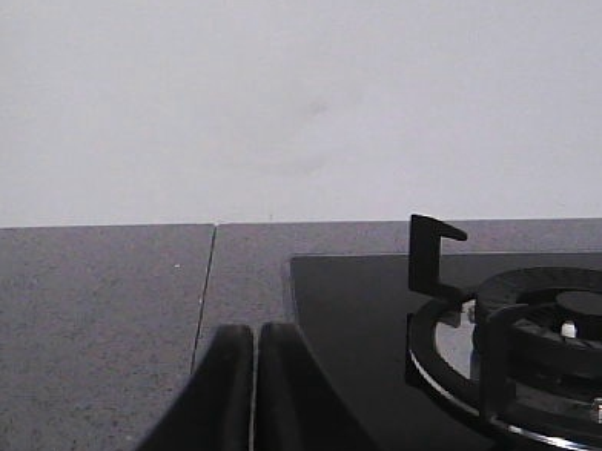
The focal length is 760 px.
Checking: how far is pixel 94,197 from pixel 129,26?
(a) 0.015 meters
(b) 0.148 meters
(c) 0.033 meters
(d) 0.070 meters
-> (b) 0.148 meters
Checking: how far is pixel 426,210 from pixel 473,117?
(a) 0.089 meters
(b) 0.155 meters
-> (a) 0.089 meters
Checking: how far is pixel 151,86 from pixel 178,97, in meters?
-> 0.024 meters
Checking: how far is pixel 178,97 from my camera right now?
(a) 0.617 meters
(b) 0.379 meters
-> (a) 0.617 meters
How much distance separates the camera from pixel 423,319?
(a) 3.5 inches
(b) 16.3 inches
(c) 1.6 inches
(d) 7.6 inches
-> (b) 16.3 inches
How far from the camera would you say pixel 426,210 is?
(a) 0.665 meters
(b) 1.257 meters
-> (a) 0.665 meters
